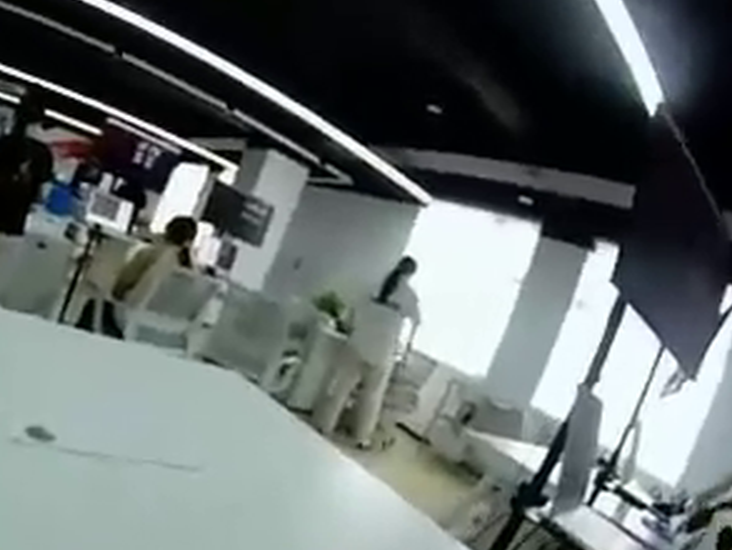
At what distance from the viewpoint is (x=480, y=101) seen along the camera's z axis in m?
3.786

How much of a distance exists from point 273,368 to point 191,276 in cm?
81.5

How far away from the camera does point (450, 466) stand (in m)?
4.993

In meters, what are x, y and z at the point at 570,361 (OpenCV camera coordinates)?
(2.038, 0.752, 4.848)

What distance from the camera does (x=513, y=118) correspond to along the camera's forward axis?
3.846 meters

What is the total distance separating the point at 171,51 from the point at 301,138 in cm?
197.9

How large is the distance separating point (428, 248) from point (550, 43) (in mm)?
3767

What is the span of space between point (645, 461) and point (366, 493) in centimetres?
400.2

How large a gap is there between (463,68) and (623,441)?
8.362 ft

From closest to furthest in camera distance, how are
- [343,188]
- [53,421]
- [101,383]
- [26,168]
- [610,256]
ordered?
[53,421], [101,383], [26,168], [610,256], [343,188]

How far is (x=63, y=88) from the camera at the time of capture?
545.3 cm

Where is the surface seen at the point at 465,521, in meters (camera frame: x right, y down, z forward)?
(0.790, 1.668, 3.410)

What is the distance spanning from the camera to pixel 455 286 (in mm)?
5943

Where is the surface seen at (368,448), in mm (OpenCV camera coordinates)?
(61, 1459, 4352)

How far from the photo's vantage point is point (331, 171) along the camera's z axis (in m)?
6.670

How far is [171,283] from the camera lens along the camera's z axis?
2720 millimetres

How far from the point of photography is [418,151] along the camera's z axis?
5428 mm

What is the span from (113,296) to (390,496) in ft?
7.647

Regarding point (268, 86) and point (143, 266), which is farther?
point (268, 86)

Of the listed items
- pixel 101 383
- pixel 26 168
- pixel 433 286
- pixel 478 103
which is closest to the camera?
pixel 101 383

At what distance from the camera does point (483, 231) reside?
5989mm

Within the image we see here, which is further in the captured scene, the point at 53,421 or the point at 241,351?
the point at 241,351

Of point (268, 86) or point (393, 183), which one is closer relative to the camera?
point (268, 86)
